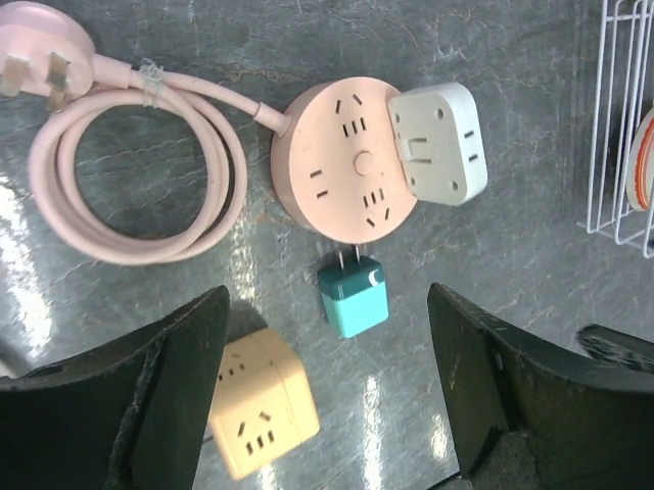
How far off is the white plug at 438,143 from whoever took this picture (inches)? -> Approximately 8.5 in.
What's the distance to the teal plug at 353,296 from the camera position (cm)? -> Its depth is about 26.6 cm.
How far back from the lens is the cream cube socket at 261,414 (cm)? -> I'd say 21.6 cm.
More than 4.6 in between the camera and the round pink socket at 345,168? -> Yes.
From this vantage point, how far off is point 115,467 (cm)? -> Close to 7.3 cm.
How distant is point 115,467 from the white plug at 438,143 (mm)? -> Around 197 mm, point to point.
